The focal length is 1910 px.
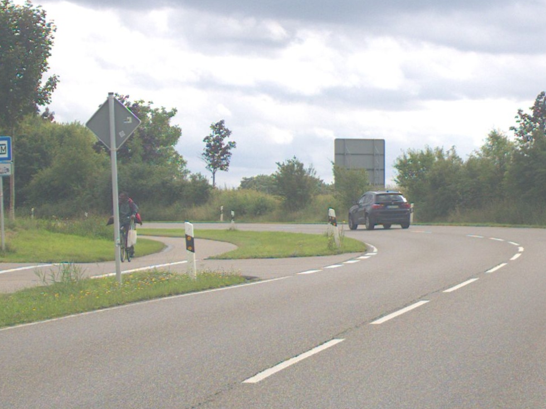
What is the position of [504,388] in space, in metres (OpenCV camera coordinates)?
(1.63, 1.28, 13.40)

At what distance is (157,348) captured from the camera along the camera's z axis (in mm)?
16617

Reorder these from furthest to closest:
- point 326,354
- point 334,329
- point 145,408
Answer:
point 334,329 > point 326,354 > point 145,408

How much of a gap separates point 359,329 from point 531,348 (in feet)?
9.27

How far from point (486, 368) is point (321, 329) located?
13.9 feet

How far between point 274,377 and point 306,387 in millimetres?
794

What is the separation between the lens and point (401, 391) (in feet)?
43.3

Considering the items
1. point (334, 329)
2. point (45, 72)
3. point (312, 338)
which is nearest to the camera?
point (312, 338)

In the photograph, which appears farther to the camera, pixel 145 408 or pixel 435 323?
pixel 435 323

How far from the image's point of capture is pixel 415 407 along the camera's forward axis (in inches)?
483

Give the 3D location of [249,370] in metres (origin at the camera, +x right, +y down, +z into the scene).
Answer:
(-0.18, 1.26, 14.64)

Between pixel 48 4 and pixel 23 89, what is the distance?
3100 millimetres

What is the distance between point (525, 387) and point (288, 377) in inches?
70.8

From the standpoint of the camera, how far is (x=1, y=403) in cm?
1241

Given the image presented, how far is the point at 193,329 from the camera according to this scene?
18.9 metres

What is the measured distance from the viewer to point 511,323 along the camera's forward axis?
64.1ft

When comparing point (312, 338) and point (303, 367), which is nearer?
point (303, 367)

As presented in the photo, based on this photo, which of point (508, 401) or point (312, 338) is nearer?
point (508, 401)

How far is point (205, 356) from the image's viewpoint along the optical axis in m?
15.8

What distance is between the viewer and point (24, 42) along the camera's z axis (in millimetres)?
56593

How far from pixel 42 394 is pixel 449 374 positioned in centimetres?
317

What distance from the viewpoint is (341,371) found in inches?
572

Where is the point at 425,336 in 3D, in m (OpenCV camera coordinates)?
(1.43, 1.23, 17.84)
